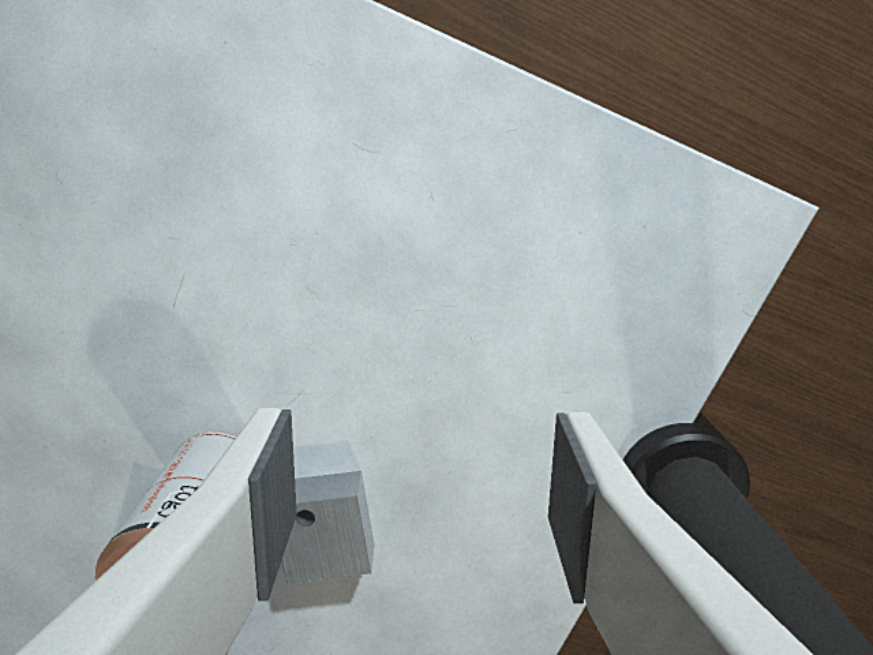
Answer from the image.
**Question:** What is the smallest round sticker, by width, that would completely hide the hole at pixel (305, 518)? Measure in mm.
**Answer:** 13

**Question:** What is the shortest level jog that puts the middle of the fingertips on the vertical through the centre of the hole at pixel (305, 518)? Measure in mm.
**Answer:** 215

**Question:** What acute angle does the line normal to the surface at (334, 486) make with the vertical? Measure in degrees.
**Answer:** 90

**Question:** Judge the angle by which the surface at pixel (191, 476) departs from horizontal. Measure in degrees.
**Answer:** 90

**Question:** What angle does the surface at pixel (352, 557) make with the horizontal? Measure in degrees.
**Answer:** 0

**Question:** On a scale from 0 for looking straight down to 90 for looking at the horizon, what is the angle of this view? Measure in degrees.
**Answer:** 18

